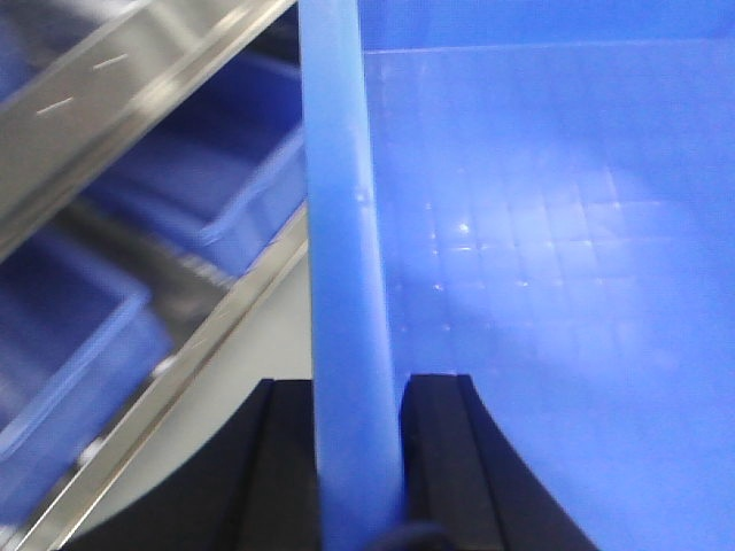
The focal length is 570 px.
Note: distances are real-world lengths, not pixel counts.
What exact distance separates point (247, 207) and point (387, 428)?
30.58 inches

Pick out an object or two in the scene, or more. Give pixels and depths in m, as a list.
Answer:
- blue bin [552, 286]: 0.282 m

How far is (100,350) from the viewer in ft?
2.255

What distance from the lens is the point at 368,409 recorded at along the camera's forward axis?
9.0 centimetres

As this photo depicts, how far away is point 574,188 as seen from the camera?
30.4 cm

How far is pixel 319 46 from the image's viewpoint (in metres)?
0.109

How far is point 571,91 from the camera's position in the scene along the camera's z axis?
32.4cm

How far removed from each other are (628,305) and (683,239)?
0.167 ft

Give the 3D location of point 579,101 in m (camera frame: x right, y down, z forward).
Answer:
(0.127, -0.084, 0.322)

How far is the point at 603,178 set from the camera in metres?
0.307

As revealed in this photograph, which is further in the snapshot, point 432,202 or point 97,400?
point 97,400

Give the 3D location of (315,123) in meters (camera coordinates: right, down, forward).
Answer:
(-0.007, -0.023, 0.101)

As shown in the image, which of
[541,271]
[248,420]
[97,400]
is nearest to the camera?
[248,420]

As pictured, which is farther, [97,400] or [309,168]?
[97,400]

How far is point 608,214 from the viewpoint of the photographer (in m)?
0.299

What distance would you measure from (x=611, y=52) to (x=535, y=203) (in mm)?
126

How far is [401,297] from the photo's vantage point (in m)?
0.312

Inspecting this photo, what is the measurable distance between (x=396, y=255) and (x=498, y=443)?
23.5 cm
